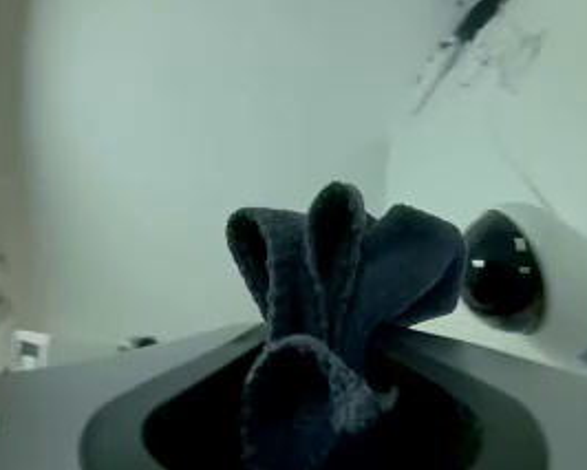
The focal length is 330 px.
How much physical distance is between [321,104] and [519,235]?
3.388 ft

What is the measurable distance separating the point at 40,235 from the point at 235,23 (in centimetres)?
203.3

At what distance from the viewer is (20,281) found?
2447 mm

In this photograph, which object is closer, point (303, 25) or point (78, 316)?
point (303, 25)

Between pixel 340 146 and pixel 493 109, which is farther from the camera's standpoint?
pixel 340 146

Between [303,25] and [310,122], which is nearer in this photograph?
[303,25]

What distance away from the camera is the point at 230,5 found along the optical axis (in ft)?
3.07

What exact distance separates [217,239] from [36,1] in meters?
1.41

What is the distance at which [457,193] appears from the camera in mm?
428

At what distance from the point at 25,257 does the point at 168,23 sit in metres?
2.32

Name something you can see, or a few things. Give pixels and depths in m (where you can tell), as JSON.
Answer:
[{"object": "bunched dark blue cloth", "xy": [325, 367]}, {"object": "glossy black dome", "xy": [510, 272], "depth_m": 0.137}]

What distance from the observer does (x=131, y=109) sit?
4.221ft

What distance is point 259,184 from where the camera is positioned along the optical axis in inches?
52.14

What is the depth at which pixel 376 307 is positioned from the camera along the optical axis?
99 mm

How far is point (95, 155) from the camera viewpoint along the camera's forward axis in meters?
1.49

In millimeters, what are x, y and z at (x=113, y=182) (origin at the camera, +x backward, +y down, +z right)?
(-1555, -233, -895)

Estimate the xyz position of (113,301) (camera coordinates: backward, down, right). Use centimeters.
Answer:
(-220.5, 48.4, -122.2)

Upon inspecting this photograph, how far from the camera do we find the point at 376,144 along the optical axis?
3.592 feet
